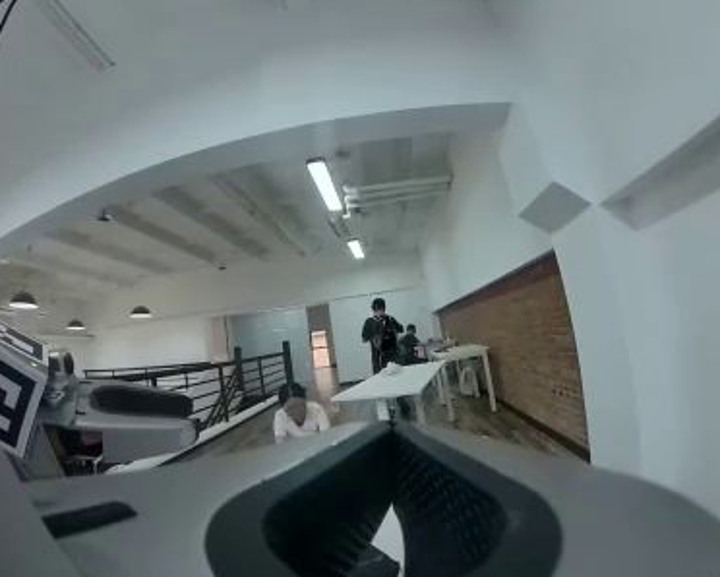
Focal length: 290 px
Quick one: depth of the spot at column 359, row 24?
122.5 cm
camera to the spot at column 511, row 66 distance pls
111.8 cm
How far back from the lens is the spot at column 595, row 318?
103.5 cm
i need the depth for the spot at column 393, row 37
119.8 cm
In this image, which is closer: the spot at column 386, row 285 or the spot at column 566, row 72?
The spot at column 566, row 72
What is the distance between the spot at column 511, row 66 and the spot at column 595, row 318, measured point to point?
130.1 cm
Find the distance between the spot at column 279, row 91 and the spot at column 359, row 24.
58.9 cm
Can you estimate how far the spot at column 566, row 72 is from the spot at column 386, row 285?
405.9 cm
